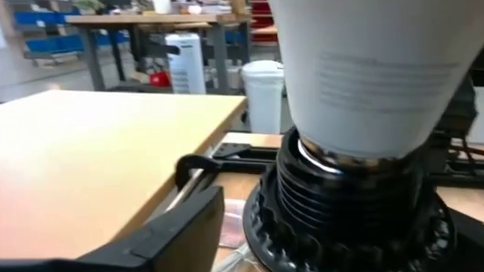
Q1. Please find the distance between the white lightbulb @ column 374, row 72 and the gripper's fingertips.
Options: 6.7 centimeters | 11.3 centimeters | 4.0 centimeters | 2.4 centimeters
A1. 6.7 centimeters

